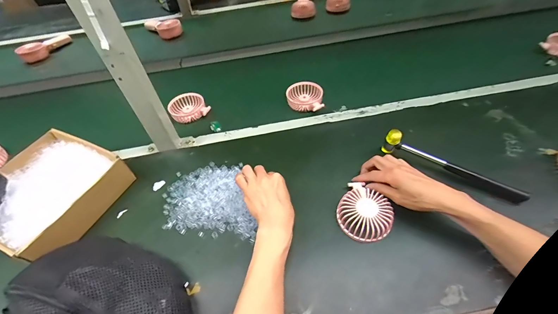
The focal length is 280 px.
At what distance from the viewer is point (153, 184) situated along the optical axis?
547 mm

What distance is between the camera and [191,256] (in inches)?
17.68

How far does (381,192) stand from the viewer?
46.4 centimetres

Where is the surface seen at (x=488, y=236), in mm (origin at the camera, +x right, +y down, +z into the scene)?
(292, 112, 386)

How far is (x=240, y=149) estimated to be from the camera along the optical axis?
582mm

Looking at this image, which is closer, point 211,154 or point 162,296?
point 162,296

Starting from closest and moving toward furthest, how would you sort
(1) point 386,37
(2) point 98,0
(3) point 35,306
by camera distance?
(3) point 35,306, (2) point 98,0, (1) point 386,37

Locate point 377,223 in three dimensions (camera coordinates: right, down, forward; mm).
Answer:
(154, 105, 433)

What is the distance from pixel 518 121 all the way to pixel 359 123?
0.326m

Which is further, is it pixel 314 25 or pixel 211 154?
pixel 314 25

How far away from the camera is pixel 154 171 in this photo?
56.8cm

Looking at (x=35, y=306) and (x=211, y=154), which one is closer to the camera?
(x=35, y=306)

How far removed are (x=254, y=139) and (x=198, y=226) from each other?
0.709 feet

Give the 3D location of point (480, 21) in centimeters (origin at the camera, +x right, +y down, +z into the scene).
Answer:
(66.4, -44.7, 91.1)

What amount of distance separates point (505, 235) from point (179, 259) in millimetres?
476

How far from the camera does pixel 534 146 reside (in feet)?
1.764

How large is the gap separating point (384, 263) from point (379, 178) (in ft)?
0.648

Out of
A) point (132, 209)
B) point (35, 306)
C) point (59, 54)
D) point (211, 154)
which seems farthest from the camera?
point (59, 54)

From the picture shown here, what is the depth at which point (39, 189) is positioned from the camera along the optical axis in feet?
1.557

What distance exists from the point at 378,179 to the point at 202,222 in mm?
310

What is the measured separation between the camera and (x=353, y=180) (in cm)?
50.1

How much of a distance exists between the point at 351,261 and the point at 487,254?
0.230 metres

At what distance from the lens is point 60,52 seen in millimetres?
1036
